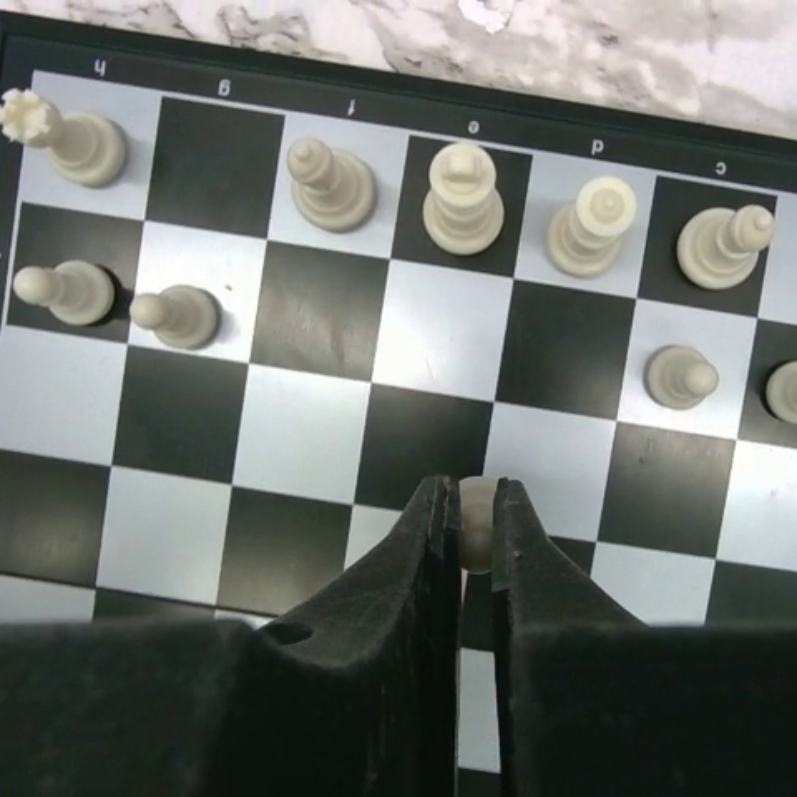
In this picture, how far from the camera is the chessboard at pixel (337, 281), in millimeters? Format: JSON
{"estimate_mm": 183}
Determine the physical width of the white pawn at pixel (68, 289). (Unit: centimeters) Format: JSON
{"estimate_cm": 1.4}
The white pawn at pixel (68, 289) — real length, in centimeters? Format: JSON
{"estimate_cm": 2.2}
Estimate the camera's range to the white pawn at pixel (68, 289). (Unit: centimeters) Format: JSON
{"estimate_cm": 17.3}
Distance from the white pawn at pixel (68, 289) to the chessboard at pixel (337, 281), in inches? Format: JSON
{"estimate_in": 2.5}
